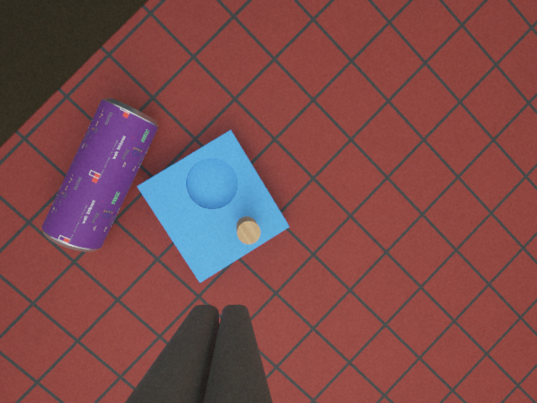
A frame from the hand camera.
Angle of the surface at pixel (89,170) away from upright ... 82°
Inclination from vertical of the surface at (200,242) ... 90°
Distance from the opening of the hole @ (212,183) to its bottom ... 0.8 centimeters
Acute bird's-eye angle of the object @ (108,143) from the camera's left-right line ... 64°
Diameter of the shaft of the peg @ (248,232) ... 2.1 centimeters
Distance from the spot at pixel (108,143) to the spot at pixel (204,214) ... 10.5 centimeters
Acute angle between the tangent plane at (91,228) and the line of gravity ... 48°
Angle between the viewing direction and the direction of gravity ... 7°
